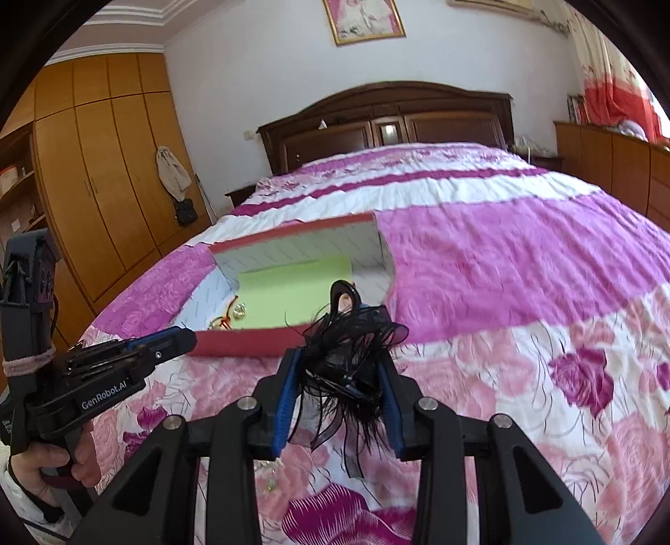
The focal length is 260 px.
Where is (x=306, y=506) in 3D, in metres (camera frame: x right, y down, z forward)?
(-0.019, 0.141, 0.124)

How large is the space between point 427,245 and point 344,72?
1912mm

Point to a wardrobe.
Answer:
(96, 180)

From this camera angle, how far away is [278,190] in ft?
4.137

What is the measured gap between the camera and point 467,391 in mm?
172

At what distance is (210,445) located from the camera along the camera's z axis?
6.1cm

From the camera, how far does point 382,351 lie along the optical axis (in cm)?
11.2

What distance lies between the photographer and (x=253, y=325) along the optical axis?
1.053 ft

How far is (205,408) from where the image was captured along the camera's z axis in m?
0.217

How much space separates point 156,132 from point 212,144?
1.919 ft

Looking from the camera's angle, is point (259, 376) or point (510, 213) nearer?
point (259, 376)

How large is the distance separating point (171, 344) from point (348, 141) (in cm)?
189.8

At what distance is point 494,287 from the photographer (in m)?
0.257

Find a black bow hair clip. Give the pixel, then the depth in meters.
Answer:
(352,336), 0.121 meters

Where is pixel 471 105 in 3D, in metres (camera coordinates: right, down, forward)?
(1.010, -1.385, 1.337)

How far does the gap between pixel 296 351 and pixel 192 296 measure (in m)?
0.295

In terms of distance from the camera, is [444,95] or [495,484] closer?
[495,484]

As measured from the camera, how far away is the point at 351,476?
14.2cm

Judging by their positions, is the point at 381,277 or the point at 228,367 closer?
the point at 228,367
